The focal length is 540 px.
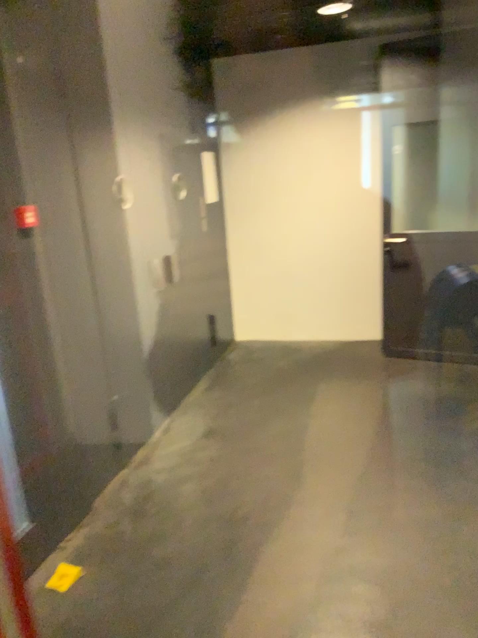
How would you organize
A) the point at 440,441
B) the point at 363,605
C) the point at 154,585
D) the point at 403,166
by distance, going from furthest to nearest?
the point at 403,166 > the point at 440,441 > the point at 154,585 > the point at 363,605

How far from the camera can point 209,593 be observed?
6.97ft

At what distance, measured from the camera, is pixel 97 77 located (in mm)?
2959

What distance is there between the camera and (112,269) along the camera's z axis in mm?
3127

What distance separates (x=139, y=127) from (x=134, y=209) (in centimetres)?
55

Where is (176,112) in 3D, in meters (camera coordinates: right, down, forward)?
(-0.48, -1.56, 4.20)

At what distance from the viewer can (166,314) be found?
390cm

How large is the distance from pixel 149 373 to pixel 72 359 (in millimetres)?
875

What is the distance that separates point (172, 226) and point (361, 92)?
76.4 inches

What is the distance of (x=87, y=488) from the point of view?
2811mm

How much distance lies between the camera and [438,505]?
253cm

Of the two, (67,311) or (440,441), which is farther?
(440,441)

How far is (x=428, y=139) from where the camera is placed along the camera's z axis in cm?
431

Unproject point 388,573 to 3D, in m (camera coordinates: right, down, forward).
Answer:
(0.61, 1.05, 2.16)

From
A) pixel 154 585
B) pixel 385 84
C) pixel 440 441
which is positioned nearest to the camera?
pixel 154 585

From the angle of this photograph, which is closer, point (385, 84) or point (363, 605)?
point (363, 605)

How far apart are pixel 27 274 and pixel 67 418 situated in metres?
0.80

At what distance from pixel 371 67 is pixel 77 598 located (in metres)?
4.17

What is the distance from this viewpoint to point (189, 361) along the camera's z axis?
13.9ft

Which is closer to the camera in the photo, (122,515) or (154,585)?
(154,585)

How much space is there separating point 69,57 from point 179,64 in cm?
167

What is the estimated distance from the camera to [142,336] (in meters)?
3.43

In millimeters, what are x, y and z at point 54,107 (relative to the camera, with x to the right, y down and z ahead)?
(-888, -992, 2596)
